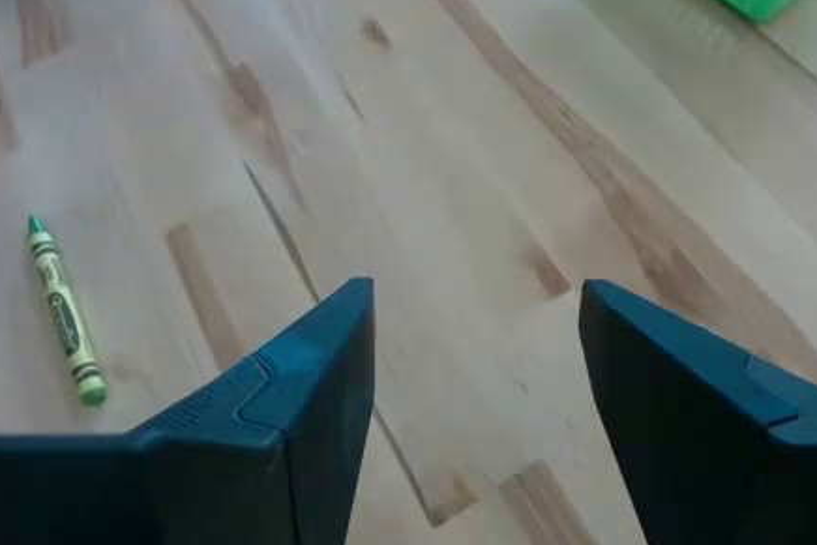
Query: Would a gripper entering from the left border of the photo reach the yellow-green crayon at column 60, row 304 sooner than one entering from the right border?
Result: yes
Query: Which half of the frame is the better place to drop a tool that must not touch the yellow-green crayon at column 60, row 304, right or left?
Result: right
